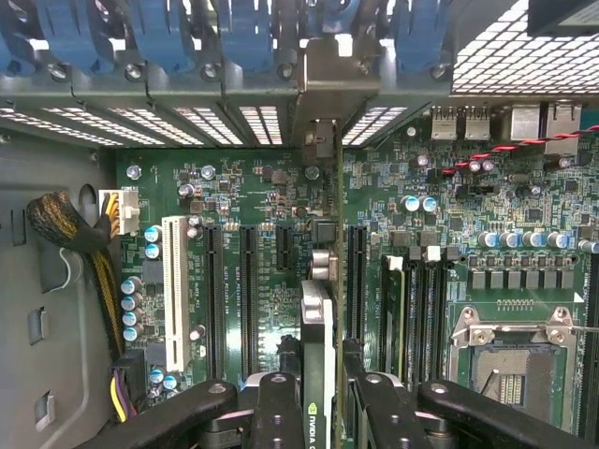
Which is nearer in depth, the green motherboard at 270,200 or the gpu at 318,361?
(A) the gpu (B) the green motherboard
A
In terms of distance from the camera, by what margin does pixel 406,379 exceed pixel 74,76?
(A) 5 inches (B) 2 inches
A
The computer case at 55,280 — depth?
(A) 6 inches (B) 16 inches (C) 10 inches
A
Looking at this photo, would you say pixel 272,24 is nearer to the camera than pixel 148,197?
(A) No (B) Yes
B
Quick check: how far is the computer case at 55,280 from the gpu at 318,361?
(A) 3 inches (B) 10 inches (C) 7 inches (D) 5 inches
D
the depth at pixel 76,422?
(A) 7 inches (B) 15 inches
A
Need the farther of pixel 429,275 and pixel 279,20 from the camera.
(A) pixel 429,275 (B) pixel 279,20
A
